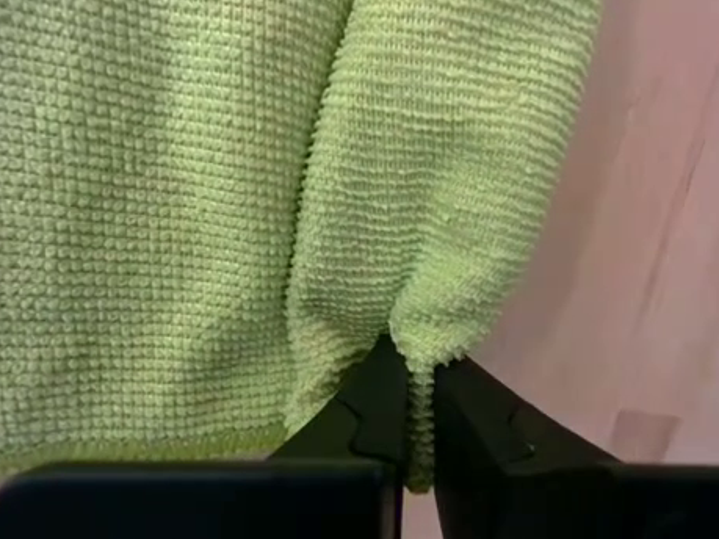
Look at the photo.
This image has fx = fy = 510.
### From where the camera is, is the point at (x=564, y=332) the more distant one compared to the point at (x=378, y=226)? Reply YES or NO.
YES

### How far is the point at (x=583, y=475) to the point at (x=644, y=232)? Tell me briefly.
I get 11.6 cm.

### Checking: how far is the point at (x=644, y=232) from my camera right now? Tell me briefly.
Its depth is about 13.7 cm.

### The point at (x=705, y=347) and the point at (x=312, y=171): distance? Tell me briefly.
Estimated: 14.4 cm.

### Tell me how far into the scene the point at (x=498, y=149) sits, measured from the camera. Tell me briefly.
The depth is 9.4 cm.

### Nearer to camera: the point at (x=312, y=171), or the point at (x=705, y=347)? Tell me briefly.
The point at (x=312, y=171) is closer.

